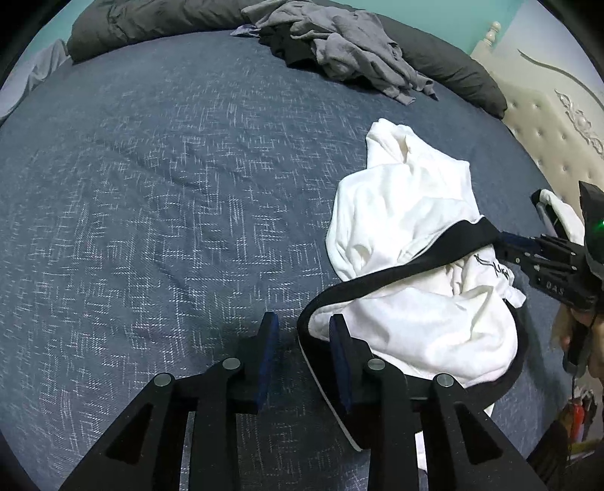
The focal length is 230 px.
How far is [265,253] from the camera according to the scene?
0.518ft

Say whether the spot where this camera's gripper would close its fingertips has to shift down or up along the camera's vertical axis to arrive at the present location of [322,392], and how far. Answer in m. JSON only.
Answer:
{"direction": "down", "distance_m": 0.045}

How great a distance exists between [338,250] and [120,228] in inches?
6.61

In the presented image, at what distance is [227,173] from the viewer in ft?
0.584

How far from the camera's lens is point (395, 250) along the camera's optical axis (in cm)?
16.9

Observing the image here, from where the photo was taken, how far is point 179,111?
200 millimetres

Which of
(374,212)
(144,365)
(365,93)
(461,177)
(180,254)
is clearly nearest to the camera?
(144,365)

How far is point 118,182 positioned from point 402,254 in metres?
0.247

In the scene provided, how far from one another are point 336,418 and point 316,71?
489mm

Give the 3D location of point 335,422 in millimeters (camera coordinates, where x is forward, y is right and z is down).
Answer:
(121, 21, 105)

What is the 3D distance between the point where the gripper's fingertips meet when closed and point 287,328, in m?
0.017

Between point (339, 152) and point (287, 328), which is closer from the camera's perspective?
point (287, 328)

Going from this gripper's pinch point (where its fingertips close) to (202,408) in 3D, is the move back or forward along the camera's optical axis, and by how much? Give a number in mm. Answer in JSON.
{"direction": "back", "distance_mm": 78}

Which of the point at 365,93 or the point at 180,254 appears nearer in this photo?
the point at 180,254

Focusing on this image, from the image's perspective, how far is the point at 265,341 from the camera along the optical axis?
90 mm

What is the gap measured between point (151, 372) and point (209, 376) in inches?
3.00

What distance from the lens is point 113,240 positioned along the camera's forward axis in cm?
13.0

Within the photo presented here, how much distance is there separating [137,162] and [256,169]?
0.116 metres

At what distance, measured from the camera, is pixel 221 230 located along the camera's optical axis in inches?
6.16

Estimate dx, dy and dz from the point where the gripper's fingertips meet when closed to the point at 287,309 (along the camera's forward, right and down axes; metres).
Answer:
(0.015, -0.009, -0.002)

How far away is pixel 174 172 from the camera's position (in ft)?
0.545

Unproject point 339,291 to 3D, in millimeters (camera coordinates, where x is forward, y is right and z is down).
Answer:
(138, 22, 20)

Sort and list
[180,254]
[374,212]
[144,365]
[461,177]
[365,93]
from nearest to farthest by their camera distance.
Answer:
1. [144,365]
2. [180,254]
3. [374,212]
4. [461,177]
5. [365,93]

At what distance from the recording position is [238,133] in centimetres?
20.3

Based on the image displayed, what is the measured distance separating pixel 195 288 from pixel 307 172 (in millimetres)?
136

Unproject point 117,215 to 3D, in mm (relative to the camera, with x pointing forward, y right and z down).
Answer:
(137, -145, -34)
